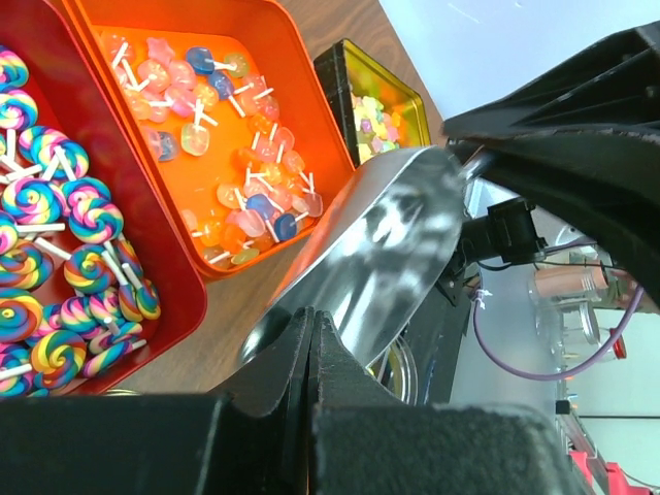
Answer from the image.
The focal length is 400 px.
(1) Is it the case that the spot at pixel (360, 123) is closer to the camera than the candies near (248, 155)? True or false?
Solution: false
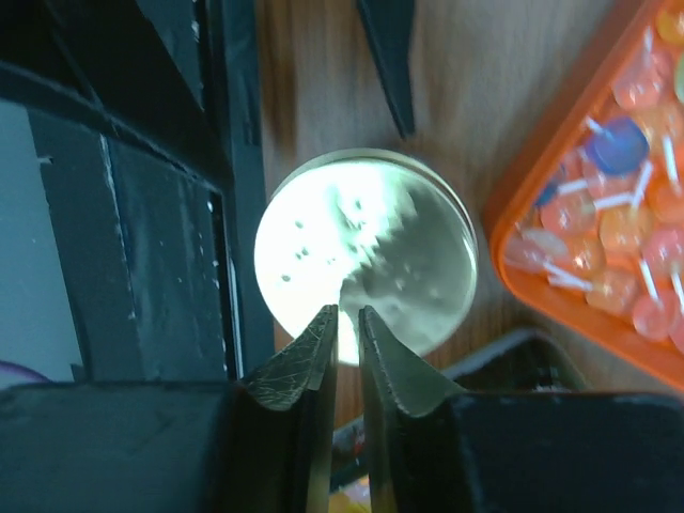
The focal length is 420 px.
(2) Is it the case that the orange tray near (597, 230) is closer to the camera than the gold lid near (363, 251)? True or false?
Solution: false
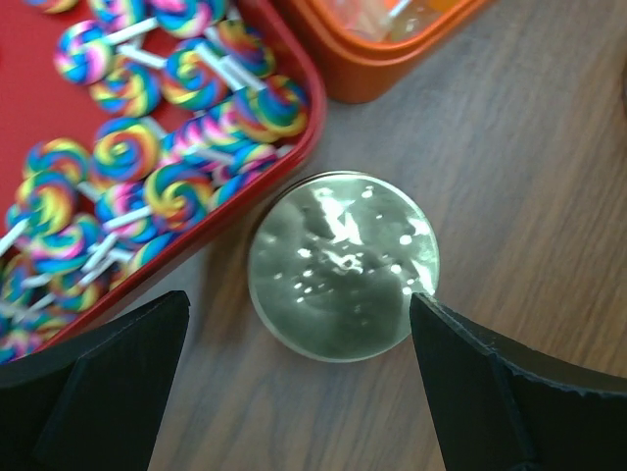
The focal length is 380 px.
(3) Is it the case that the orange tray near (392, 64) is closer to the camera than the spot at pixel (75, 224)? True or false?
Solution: true
